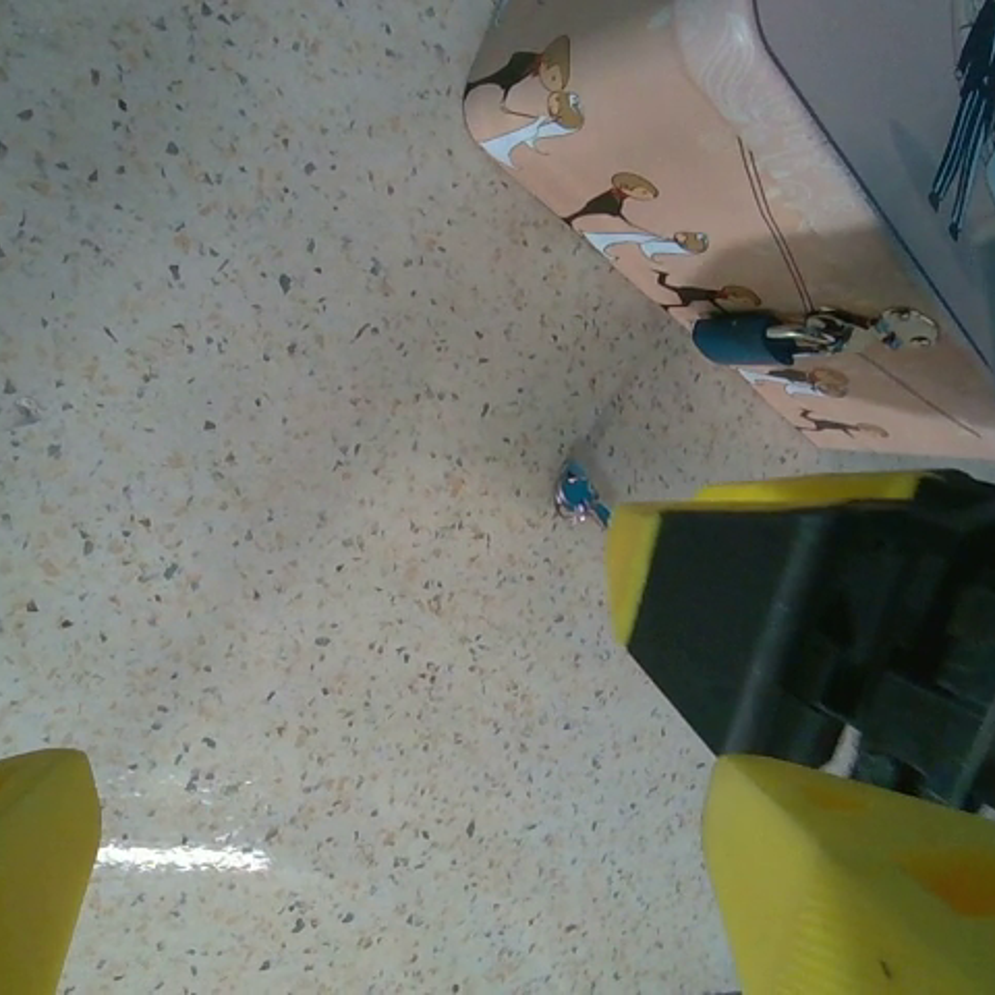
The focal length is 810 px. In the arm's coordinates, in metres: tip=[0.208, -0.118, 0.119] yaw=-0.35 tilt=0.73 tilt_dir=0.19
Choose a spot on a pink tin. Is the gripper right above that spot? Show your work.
Pink tin: pixel (697, 187)
Spot straight below the gripper: (104, 600)
Error right in the picture ≈ 0.137 m
Error up in the picture ≈ 0.099 m
Picture right, in the arm's axes = (cos(yaw), sin(yaw)) = (cos(-0.35), sin(-0.35)) = (0.939, -0.343)
Picture up, in the arm's axes = (-sin(yaw), cos(yaw)) = (0.343, 0.939)
Move = error right × picture right + error up × picture up = 0.137 × (0.939, -0.343) + 0.099 × (0.343, 0.939) = (0.163, 0.046) m
Goal = tip + move = (0.208, -0.118) + (0.163, 0.046) = (0.371, -0.072) m
Length of the move = √(0.163² + 0.046²) = 0.169 m
Lined up (within 0.02 m)? 0.169 ≥ 0.02, so no
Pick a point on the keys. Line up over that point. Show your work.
Keys: pixel (577, 492)
Spot straight below the gripper: (104, 600)
Error right in the picture ≈ 0.149 m
Error up in the picture ≈ 0.015 m
Picture right, in the arm's axes = (cos(yaw), sin(yaw)) = (cos(-0.35), sin(-0.35)) = (0.939, -0.343)
Picture up, in the arm's axes = (-sin(yaw), cos(yaw)) = (0.343, 0.939)
Move = error right × picture right + error up × picture up = 0.149 × (0.939, -0.343) + 0.015 × (0.343, 0.939) = (0.145, -0.037) m
Goal = tip + move = (0.208, -0.118) + (0.145, -0.037) = (0.353, -0.155) m
Length of the move = √(0.145² + (-0.037)²) = 0.150 m
Already lined up (within 0.02 m)? 0.150 ≥ 0.02, so no
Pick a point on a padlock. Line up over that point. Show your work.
Padlock: pixel (753, 336)
Spot straight below the gripper: (104, 600)
Error right in the picture ≈ 0.193 m
Error up in the picture ≈ 0.064 m
Picture right, in the arm's axes = (cos(yaw), sin(yaw)) = (cos(-0.35), sin(-0.35)) = (0.939, -0.343)
Picture up, in the arm's axes = (-sin(yaw), cos(yaw)) = (0.343, 0.939)
Move = error right × picture right + error up × picture up = 0.193 × (0.939, -0.343) + 0.064 × (0.343, 0.939) = (0.203, -0.006) m
Goal = tip + move = (0.208, -0.118) + (0.203, -0.006) = (0.411, -0.124) m
Length of the move = √(0.203² + (-0.006)²) = 0.203 m
Already lined up (within 0.02 m)? 0.203 ≥ 0.02, so no
